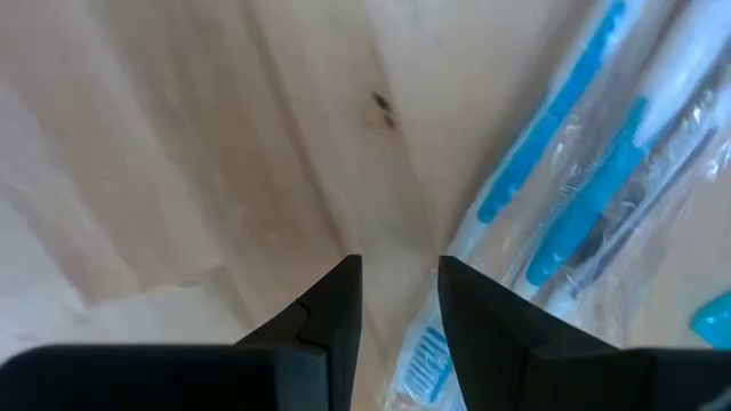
Input: Depth estimate for the surface at (94, 101), please. Answer in inches.
Output: 3.5in.
Input: What's the camera's distance to the surface at (513, 55) (inches)?
Output: 3.8in.
Input: Guess how far the surface at (25, 123) is from the lens. Answer in inches.
Output: 3.5in.
Input: Estimate how far the surface at (66, 284) lies from the surface at (94, 101) in the physical scene. Answer in inches.
Output: 2.2in.
Input: Compared with the surface at (231, 327), is the surface at (382, 72) farther from the camera? Reply YES or NO.
Output: NO.
Input: Tell me the distance from the viewpoint to the surface at (632, 120). Answer in inches.
Output: 4.1in.
Input: If I'm looking through this camera, how far away is the surface at (66, 284) (inches)?
Output: 4.2in.
